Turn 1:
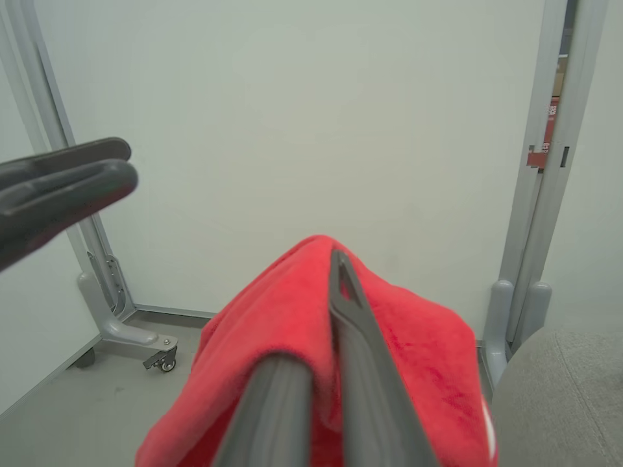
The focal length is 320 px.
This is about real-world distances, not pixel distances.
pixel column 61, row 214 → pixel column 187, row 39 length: 632 millimeters.
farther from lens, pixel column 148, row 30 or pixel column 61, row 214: Pixel column 148, row 30.
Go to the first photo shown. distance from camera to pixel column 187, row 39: 587 millimeters.
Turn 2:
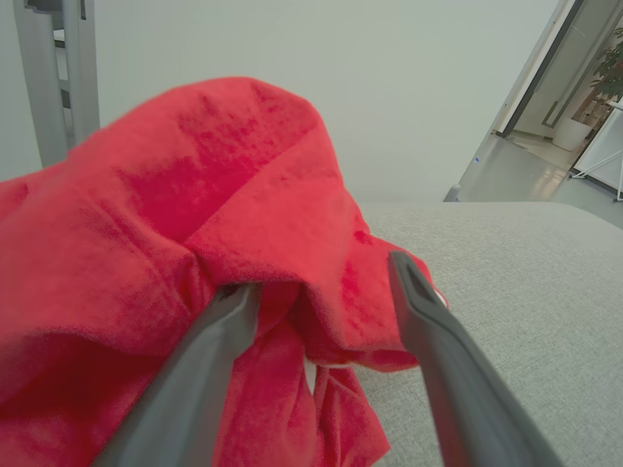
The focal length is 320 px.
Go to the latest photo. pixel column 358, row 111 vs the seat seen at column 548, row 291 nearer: The seat seen at column 548, row 291.
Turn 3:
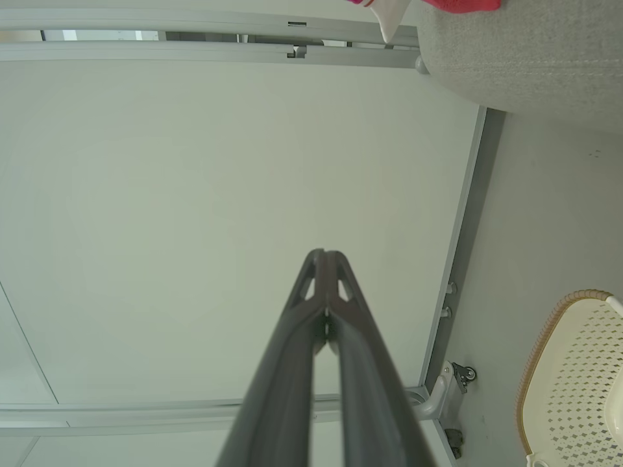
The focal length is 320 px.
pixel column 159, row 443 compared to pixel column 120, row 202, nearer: Pixel column 120, row 202.
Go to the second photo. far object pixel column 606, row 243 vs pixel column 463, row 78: Pixel column 463, row 78.
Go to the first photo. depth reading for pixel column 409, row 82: 531 millimeters.
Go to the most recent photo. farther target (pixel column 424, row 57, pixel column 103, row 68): Pixel column 103, row 68.
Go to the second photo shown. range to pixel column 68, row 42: 390 millimeters.
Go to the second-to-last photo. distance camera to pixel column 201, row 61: 474 millimeters.
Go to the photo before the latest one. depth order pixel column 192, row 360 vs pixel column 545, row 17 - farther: Pixel column 545, row 17.
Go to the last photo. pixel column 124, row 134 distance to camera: 673 millimeters.
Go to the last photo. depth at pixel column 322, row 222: 781 millimeters.
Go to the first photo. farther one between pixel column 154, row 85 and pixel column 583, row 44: Pixel column 154, row 85.
